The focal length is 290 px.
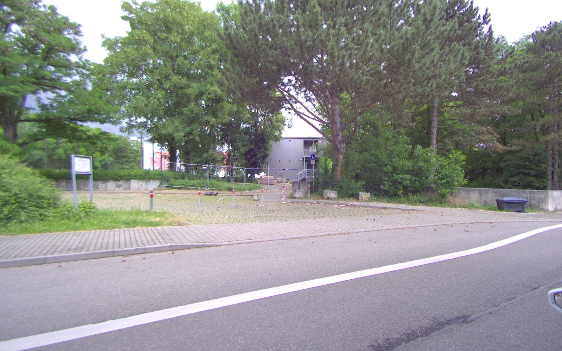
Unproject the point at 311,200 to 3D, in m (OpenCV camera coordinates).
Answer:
(1.49, 1.16, 15.36)

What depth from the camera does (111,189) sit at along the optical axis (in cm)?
2018

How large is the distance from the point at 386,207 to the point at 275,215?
6598 mm

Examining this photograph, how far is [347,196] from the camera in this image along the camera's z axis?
55.8ft

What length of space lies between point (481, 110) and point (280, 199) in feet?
43.4

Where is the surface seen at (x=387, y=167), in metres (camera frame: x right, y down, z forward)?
(6.13, -0.55, 16.93)

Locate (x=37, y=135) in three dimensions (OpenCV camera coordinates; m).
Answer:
(-16.55, -2.70, 19.41)

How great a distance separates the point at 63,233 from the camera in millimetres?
6840

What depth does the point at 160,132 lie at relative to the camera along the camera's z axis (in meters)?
22.8

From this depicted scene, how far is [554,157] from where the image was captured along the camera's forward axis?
2363cm

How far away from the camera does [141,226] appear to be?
7.96 m

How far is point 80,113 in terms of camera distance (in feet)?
64.0

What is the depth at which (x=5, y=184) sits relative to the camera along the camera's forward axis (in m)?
7.41

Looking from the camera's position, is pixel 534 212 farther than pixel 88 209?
Yes

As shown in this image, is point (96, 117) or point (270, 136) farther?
point (270, 136)

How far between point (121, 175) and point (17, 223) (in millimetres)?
16420

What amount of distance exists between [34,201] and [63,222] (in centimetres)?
111

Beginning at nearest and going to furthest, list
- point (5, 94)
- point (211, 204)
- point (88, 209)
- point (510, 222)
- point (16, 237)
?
point (16, 237)
point (88, 209)
point (510, 222)
point (211, 204)
point (5, 94)

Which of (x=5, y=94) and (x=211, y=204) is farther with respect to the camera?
(x=5, y=94)

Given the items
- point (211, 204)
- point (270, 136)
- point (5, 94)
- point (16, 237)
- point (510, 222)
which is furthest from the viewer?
point (270, 136)

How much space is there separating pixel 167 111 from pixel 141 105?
337 centimetres

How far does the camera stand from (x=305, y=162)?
49.1 meters

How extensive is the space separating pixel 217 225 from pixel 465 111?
16.7 m
